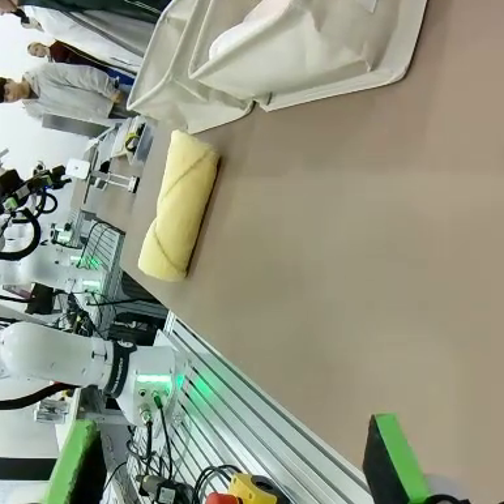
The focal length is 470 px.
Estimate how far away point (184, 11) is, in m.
0.756
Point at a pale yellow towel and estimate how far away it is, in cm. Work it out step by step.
Location: (178, 203)
Endpoints: (161, 280), (198, 138)
Size in pixels = sqrt((198 - 161)^2 + (280 - 138)^2) = 147 px
True size ≈ 22.0 cm
Depth = focal length * true size / size in pixels = 470 * 22.0 / 147 = 70.3 cm
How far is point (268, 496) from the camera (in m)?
0.627
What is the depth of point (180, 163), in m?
0.674
